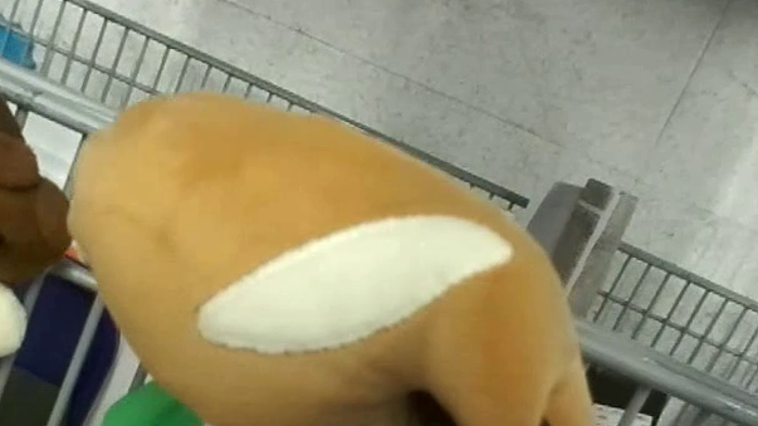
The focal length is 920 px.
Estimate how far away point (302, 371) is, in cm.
15.1
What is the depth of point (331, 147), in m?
0.158
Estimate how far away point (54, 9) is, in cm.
91.3
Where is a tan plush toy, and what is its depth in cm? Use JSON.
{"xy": [293, 228], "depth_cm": 14.8}
